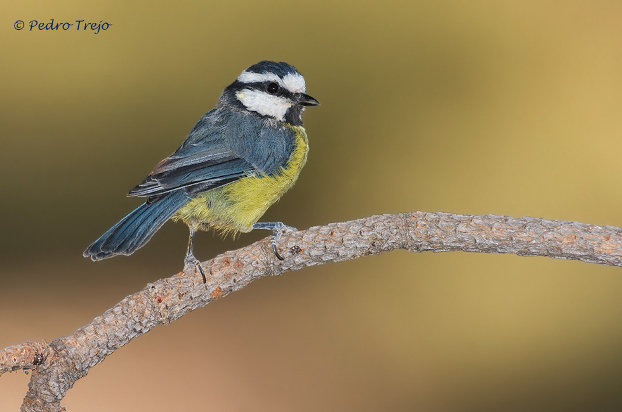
Edge to edge, the bird @ (x=224, y=167) spans 5.0 centimeters.
The distance between the camera and the bird @ (x=224, y=167) comes out to 27.6 centimeters.
